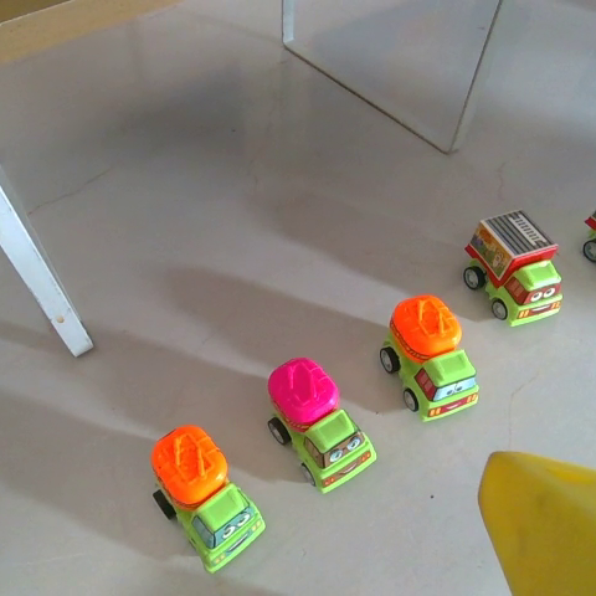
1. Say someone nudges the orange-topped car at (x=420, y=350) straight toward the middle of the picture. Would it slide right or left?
left
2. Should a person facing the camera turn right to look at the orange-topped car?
no
